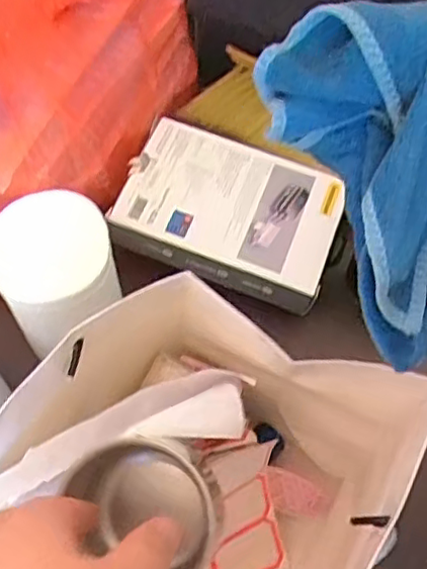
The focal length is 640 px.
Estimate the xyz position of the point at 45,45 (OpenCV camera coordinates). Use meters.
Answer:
(-0.125, -0.177, 0.475)

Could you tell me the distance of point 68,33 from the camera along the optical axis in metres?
0.48

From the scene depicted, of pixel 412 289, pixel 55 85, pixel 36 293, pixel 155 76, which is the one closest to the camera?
pixel 412 289

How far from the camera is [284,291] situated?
1.617ft

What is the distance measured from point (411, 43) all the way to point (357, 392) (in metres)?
0.17

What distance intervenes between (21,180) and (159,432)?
0.24 metres

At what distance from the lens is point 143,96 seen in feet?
1.68

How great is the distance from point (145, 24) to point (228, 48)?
0.08m

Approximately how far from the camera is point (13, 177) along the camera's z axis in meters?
0.45

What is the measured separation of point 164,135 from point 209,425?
0.955ft

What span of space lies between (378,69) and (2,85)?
1.102 feet

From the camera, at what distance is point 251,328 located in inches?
12.48

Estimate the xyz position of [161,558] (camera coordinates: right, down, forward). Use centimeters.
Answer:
(-1.8, 9.2, 21.4)

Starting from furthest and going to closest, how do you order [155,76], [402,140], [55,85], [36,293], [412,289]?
[155,76]
[55,85]
[36,293]
[412,289]
[402,140]

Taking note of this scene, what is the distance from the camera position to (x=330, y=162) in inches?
10.48

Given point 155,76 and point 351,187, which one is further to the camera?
point 155,76

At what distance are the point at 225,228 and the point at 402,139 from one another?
277mm

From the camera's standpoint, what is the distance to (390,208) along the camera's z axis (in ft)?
0.75

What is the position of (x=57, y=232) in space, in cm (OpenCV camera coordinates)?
(-10.4, -3.4, 42.4)

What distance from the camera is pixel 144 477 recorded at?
309 mm

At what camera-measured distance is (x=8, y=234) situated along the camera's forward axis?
1.370 ft

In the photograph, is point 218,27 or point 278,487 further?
point 218,27

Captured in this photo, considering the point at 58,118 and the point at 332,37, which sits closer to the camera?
the point at 332,37
